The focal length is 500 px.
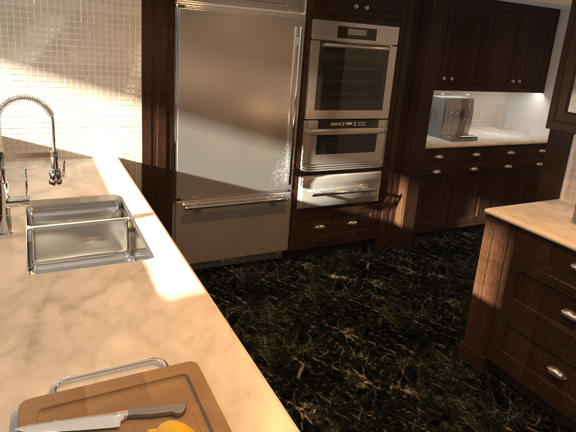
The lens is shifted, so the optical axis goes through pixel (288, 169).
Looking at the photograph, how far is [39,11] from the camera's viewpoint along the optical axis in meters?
2.69

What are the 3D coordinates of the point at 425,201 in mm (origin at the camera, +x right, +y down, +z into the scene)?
(1217, 288, 4395)

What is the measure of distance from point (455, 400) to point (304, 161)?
1.85 m

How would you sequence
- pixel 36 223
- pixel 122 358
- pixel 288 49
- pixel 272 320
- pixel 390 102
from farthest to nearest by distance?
pixel 390 102, pixel 288 49, pixel 272 320, pixel 36 223, pixel 122 358

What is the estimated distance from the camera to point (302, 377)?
2.59 meters

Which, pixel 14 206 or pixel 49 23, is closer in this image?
pixel 14 206

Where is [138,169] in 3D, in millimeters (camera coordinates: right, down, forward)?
(-956, 0, 3168)

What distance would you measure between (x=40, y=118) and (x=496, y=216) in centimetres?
257

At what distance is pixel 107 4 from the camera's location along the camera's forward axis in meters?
2.84

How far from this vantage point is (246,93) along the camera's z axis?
3.37 metres

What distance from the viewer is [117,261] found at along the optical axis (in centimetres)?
220

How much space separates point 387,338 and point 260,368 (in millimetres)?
822

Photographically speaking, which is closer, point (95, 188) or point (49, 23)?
point (95, 188)

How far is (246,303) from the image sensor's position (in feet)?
10.7

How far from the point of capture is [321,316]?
3.17 metres

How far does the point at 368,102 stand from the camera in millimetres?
3834

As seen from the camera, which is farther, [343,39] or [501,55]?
[501,55]

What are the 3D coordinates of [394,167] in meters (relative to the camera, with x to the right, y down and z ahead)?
(0.88, -0.01, 4.14)

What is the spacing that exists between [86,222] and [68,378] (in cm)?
109

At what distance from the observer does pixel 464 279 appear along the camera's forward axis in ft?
12.6

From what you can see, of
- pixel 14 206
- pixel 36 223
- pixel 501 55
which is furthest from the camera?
pixel 501 55

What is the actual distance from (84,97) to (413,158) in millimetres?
2528

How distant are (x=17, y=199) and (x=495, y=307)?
2348 mm
